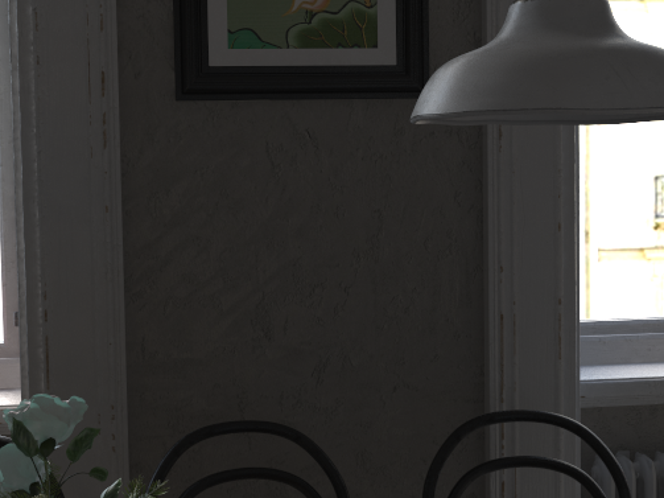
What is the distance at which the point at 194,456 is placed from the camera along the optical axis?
2.39m

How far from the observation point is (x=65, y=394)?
2309 mm

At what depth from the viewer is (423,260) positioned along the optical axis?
2.44 metres

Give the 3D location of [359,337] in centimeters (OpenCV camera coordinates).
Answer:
(6, 18, 243)

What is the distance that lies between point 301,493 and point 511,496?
1.45 ft

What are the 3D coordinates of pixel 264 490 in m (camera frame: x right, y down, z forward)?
(-0.14, 0.50, 2.42)

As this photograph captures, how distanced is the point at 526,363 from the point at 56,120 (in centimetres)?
108

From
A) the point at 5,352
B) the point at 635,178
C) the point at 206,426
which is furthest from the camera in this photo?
the point at 635,178

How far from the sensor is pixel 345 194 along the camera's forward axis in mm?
2405

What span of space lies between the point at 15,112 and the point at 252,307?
61 cm

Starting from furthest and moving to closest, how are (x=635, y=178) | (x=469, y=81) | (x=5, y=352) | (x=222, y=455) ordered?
1. (x=635, y=178)
2. (x=5, y=352)
3. (x=222, y=455)
4. (x=469, y=81)

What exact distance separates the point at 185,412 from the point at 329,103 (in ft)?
2.28

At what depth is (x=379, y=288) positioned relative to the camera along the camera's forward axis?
95.7 inches

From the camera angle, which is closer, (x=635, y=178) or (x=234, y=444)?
(x=234, y=444)

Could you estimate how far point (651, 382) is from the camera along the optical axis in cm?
271

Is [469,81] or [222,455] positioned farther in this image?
[222,455]

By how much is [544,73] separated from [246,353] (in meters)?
1.21

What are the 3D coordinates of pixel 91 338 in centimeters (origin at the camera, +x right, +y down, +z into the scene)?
(-48, 18, 231)

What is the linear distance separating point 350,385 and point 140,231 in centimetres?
54

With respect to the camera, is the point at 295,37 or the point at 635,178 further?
the point at 635,178

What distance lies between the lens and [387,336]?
8.00 feet

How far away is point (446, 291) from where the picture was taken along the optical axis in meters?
2.45

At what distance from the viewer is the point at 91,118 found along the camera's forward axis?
7.49 ft
